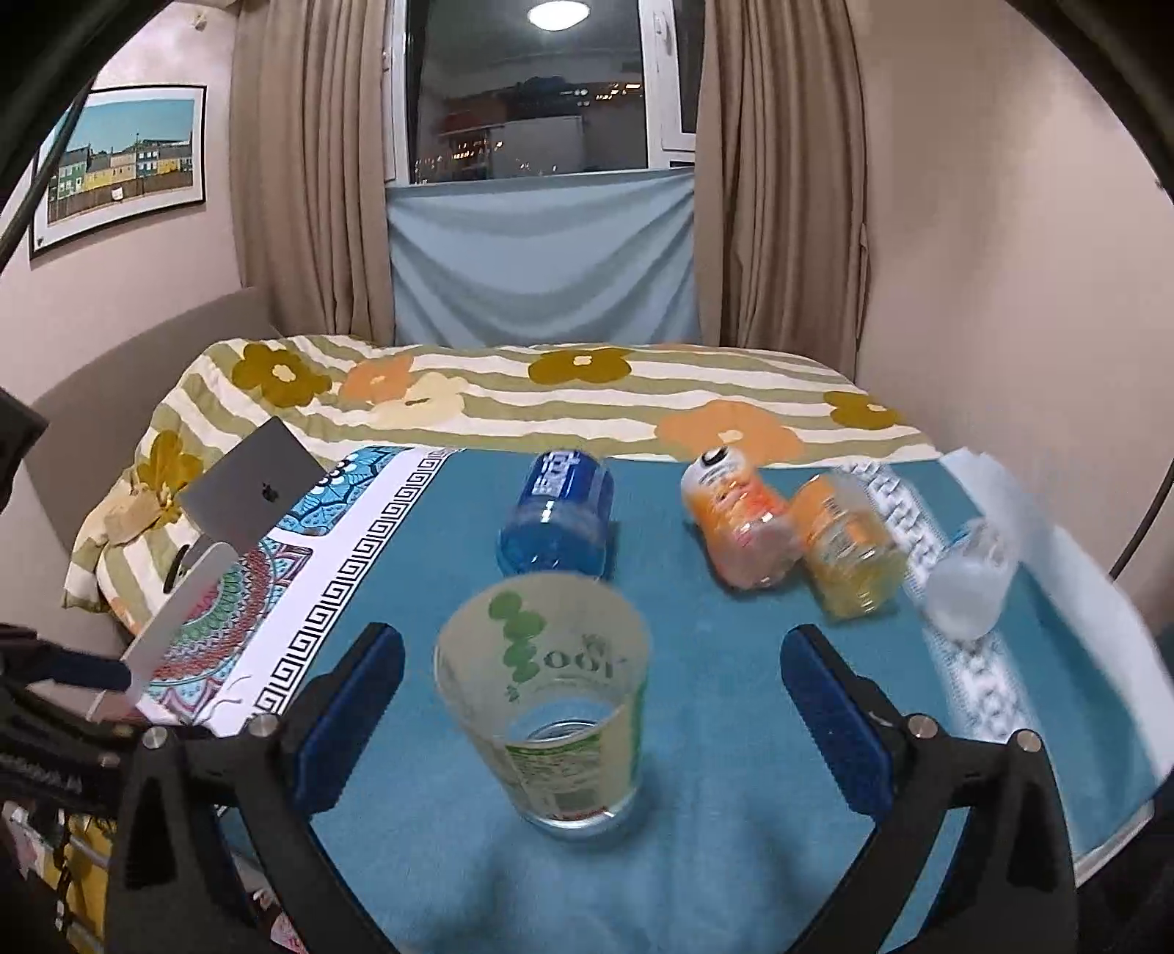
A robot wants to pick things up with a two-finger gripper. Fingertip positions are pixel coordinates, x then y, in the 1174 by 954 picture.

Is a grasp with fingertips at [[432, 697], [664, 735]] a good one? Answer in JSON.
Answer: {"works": true}

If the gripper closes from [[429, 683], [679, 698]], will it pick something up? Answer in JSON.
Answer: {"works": true}

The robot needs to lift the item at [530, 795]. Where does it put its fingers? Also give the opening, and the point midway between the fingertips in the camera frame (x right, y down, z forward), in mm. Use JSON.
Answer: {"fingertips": [[422, 718], [673, 669]], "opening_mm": 87, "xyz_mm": [-13, 65, 138]}

